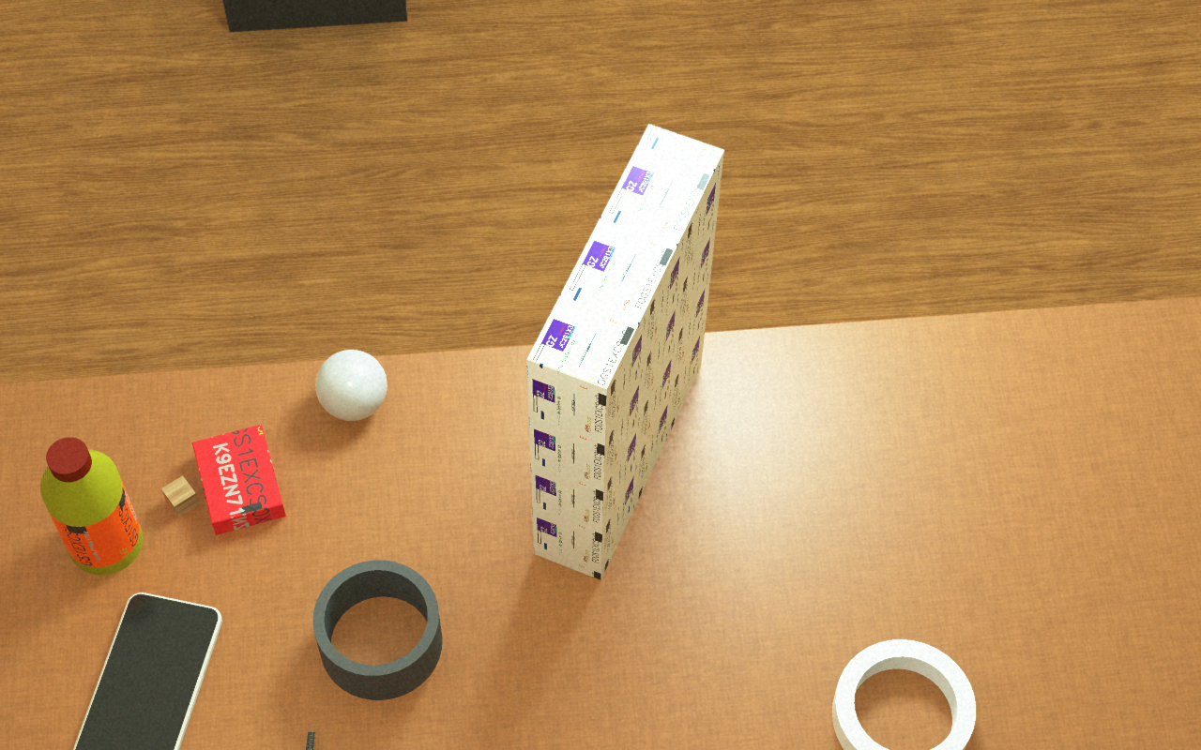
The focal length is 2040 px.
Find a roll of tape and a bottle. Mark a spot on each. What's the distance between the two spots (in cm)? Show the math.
Roll of tape: at (365, 588), depth ≈ 154.3 cm
Bottle: at (90, 507), depth ≈ 148.2 cm
Offset in the image plane ≈ 20.3 cm
Depth offset = 154.3 − 148.2 = 6.1 cm
Straight-line distance = √(offset in the image plane² + depth offset²) = √(20.3² + 6.1²) = 21.2 cm
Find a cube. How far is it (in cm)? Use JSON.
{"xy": [180, 496], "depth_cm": 158.2}
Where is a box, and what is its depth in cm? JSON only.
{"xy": [621, 350], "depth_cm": 133.3}
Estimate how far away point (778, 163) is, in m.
2.863
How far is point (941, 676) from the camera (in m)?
1.514
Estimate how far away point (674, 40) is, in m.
2.974
